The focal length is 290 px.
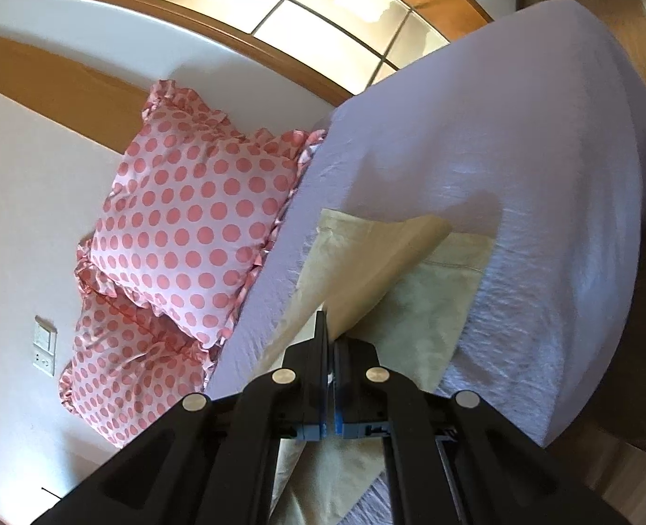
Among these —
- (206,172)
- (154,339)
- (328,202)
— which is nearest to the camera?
(328,202)

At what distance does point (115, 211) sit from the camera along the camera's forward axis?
45.8 cm

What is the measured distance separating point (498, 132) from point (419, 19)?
1.582 m

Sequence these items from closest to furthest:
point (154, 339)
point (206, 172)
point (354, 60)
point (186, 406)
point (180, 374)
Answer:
point (186, 406)
point (206, 172)
point (180, 374)
point (154, 339)
point (354, 60)

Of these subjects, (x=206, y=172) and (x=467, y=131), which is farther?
(x=206, y=172)

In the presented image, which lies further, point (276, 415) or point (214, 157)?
point (214, 157)

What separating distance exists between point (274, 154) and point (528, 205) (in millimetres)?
460

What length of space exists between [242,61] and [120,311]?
67.9 cm

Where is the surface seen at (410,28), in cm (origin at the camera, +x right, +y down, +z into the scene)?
(44.3, -119.0, 105.9)

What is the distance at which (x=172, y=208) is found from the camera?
0.438 m

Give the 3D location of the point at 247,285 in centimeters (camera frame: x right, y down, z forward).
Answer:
(-12.6, 4.0, 46.8)

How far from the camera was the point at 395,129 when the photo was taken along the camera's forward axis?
0.804ft

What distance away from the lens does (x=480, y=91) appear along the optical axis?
15.1cm

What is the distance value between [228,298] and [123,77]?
2.017ft

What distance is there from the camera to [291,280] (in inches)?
12.48

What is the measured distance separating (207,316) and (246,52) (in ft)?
2.067

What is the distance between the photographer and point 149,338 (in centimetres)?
57.1

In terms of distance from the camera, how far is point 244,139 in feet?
1.662

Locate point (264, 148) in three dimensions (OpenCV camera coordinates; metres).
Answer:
(-0.110, -0.213, 0.502)

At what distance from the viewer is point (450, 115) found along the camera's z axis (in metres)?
0.175

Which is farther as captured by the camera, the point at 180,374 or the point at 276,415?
the point at 180,374

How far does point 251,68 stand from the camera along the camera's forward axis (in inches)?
23.00

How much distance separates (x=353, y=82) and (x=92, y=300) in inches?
47.97
